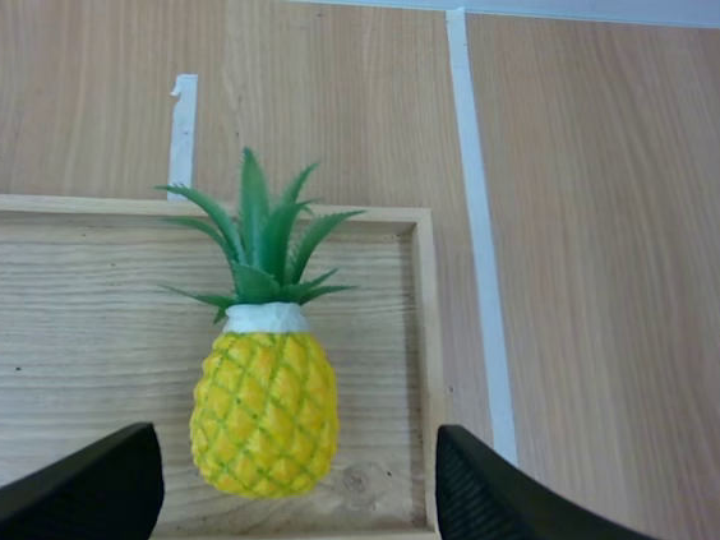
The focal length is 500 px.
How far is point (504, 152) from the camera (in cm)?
29.1
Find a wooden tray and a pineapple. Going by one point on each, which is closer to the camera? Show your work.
Wooden tray: at (68, 347), depth: about 23.0 cm
Pineapple: at (264, 424), depth: about 17.5 cm
Comparison: 17.5 < 23.0
Closer: pineapple
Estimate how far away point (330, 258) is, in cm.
25.5
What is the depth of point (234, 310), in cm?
19.1
